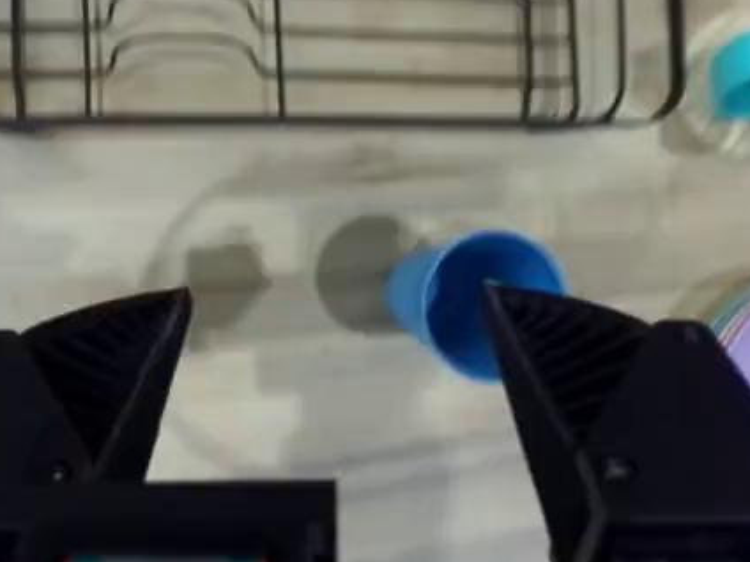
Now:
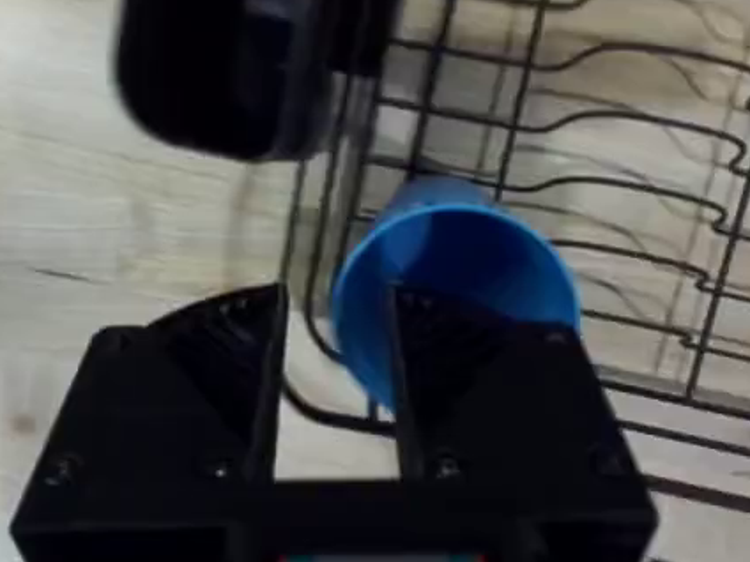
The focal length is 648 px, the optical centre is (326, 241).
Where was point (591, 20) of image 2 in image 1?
out of view
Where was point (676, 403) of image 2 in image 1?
[280, 129]
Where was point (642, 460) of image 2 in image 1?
[270, 183]
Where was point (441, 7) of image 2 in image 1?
out of view
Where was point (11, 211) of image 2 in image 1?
out of view
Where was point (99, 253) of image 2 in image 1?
out of view
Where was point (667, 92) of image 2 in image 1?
out of view
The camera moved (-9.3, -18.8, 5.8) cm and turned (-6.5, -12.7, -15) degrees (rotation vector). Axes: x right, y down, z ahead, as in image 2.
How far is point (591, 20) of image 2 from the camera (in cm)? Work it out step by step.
In image 1: out of view, so can't triangulate
Depth ≈ 30.4 cm
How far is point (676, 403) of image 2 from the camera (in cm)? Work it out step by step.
In image 1: (280, 129)
Lens distortion: small
Without the rotation = (280, 129) rotated by (6.5, 12.7, 15) degrees = (466, 61)
Disparity in y = 61 - 403 = -342 px
Pixels from centre = 61 - 241 = -180 px
Depth = (focal length * move down - pixels from centre * move ahead) / disparity = (648 * (-18.8) - (-180) * 5.8) / (-342) = (-12182.4 - (-1044)) / (-342) = -11138.4 / (-342) = 32.6 cm
